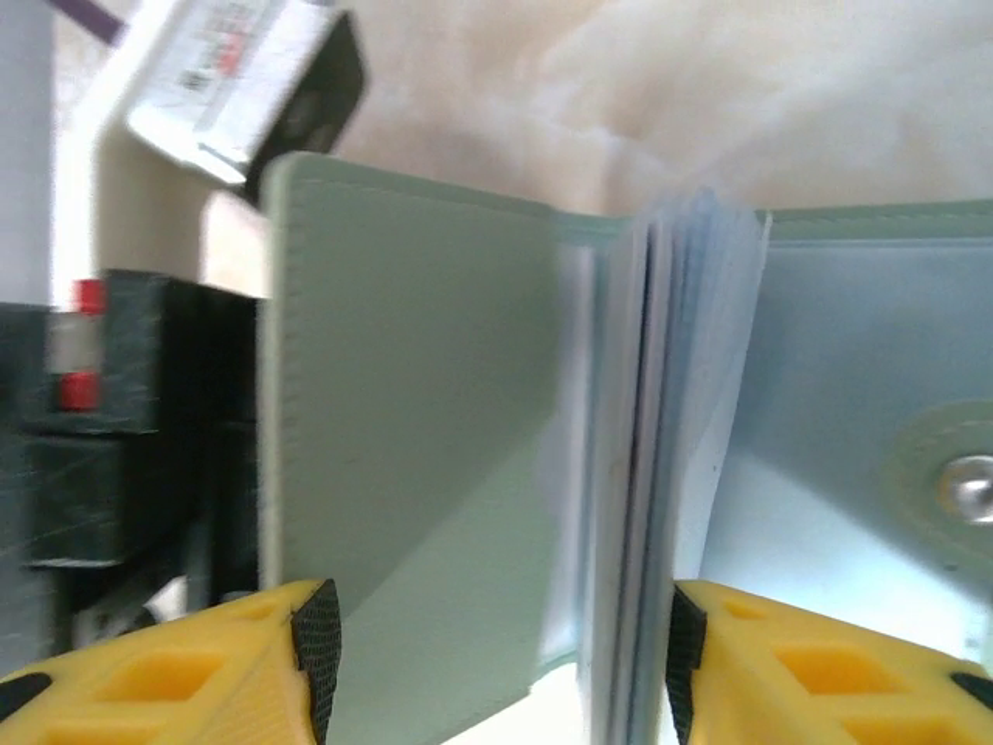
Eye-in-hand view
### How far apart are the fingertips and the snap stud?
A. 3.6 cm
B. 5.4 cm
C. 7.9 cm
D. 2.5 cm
C

